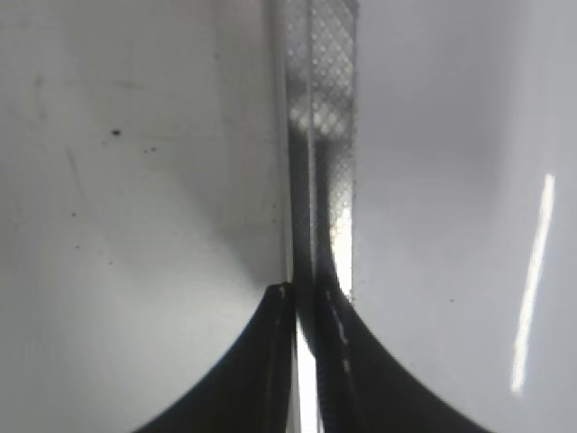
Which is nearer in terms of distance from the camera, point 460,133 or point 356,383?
point 356,383

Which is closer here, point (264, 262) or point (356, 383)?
point (356, 383)

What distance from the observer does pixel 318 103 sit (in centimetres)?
10.9

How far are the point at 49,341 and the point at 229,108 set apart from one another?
84 mm

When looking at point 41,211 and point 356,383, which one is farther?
point 41,211

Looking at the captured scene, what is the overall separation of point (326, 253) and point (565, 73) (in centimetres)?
7.7

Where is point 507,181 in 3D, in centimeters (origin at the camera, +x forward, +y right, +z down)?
(12.4, 6.1, -0.6)

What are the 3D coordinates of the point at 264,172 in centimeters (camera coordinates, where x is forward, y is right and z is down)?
(11.8, -0.6, -0.8)

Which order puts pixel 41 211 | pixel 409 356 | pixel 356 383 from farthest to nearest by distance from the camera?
pixel 409 356 > pixel 41 211 > pixel 356 383

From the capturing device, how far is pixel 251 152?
4.53 inches

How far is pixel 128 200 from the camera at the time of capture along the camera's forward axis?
0.383 feet

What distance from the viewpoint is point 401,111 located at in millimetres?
113

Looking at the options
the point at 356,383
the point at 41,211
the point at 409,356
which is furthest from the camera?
the point at 409,356

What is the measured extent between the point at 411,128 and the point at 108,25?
0.250ft

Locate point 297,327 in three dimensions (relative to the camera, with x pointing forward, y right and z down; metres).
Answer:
(0.127, 0.003, 0.036)

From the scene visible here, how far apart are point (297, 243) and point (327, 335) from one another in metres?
0.035

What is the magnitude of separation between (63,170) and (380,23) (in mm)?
84

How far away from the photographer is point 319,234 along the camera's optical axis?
4.73 inches

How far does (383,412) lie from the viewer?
0.212 feet

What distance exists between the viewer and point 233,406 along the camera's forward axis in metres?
0.067

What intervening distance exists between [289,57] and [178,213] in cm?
5.0

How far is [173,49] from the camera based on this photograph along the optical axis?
0.104 meters

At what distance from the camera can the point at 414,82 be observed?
4.35 inches
